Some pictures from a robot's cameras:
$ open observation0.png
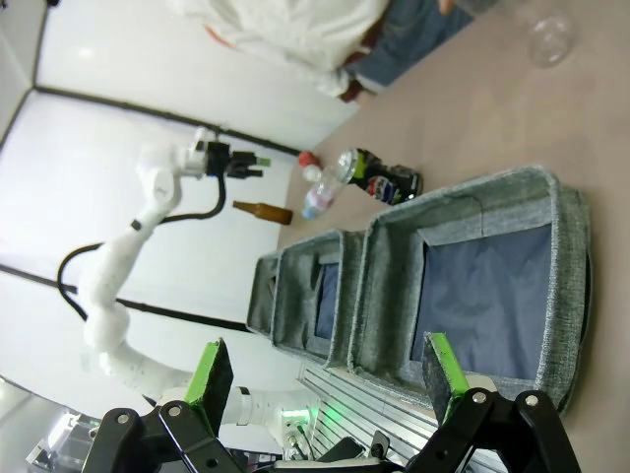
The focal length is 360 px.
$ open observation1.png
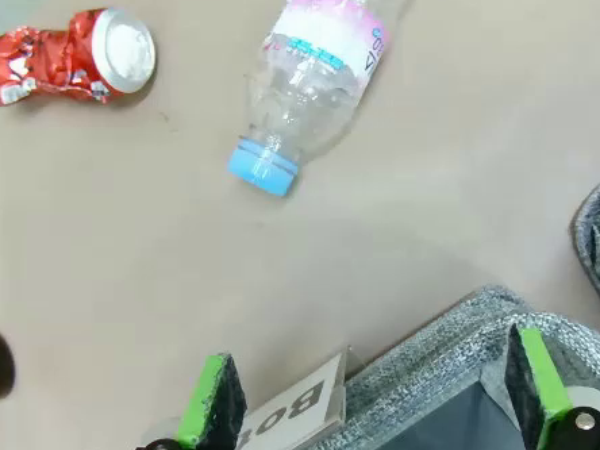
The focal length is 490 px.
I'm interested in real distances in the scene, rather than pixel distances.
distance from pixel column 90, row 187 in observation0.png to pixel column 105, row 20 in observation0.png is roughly 29.8 in
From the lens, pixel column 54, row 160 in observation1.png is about 10.2 in away.
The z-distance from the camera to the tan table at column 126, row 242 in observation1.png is 10.0 in.
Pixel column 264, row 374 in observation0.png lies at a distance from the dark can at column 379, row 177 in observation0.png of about 51.2 in.
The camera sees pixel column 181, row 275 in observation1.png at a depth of 9.9 in.
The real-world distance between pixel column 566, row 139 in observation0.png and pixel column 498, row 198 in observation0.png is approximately 4.1 in.
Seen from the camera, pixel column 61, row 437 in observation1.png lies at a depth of 9.3 in.
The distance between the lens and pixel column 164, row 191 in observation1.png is 10.1 in.
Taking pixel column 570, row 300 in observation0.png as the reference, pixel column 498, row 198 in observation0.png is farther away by 4.8 in.
